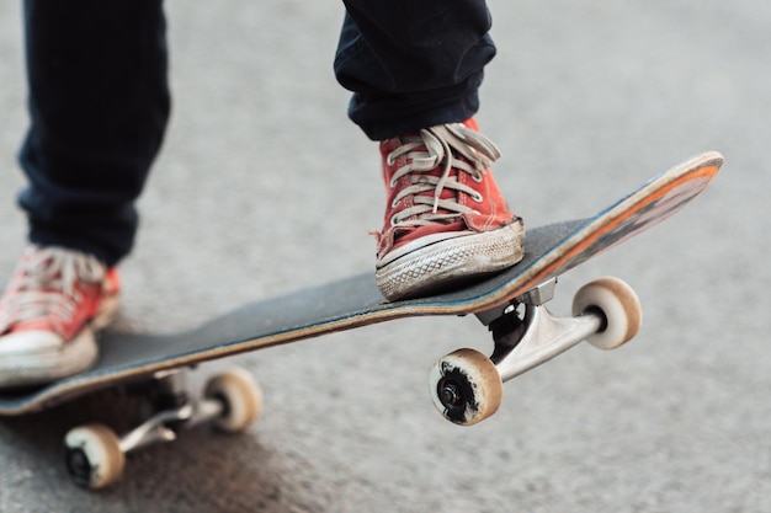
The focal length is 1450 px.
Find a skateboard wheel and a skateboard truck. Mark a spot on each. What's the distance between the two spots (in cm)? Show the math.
Skateboard wheel: at (466, 386), depth ≈ 100.6 cm
Skateboard truck: at (531, 343), depth ≈ 104.9 cm
Gap across the image ≈ 5.7 cm
Depth gap = 104.9 − 100.6 = 4.3 cm
Straight-line distance = √(gap across the image² + depth gap²) = √(5.7² + 4.3²) = 7.1 cm
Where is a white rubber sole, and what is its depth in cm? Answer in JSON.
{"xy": [450, 262], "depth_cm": 101.6}
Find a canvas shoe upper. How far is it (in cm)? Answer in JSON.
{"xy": [442, 212], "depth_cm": 105.5}
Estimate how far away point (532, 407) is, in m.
1.395
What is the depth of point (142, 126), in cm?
133.2
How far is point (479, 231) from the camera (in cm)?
103.7
